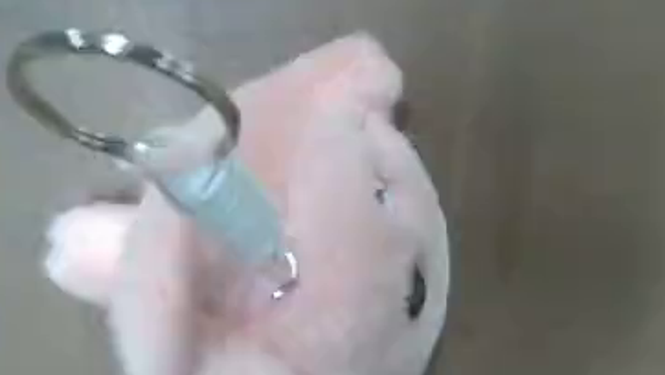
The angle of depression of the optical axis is 84°.
